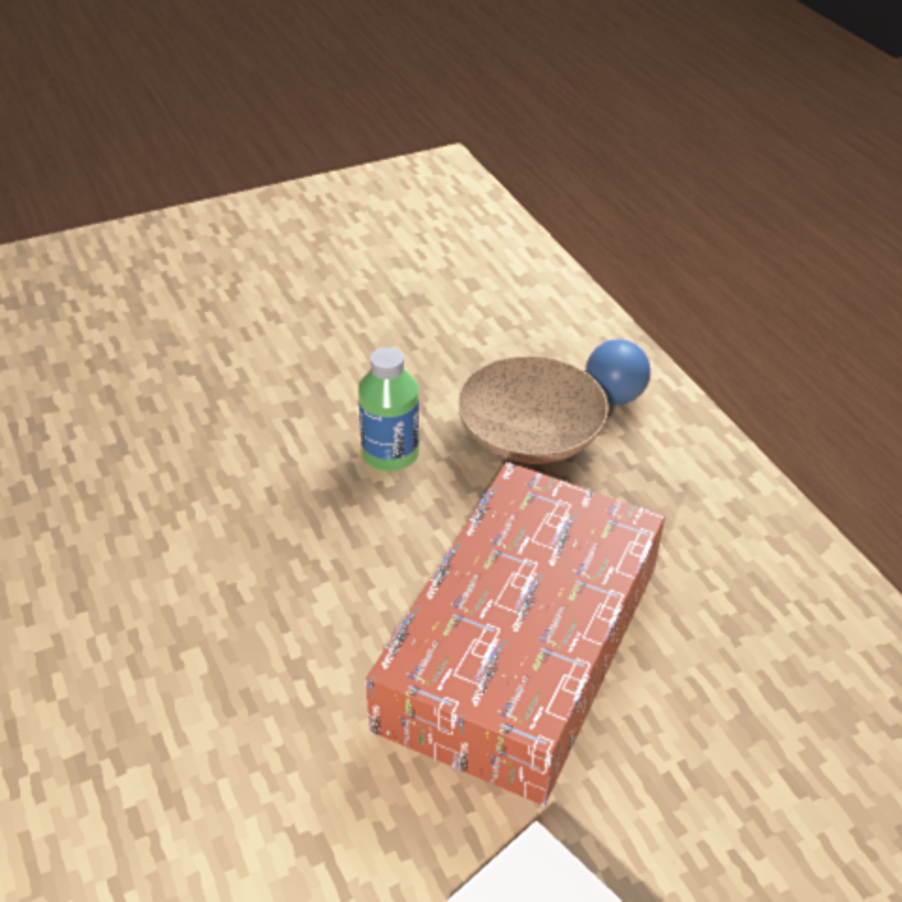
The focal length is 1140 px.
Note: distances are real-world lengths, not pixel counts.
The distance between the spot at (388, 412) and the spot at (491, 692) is 0.313 meters.
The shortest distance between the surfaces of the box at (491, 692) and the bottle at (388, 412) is 0.110 meters.
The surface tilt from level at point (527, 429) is 0°.
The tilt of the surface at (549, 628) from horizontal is 0°.
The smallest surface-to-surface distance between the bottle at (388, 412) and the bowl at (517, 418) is 0.038 meters.
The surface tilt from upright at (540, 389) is 49°.
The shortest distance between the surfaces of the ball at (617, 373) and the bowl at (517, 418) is 0.007 meters.
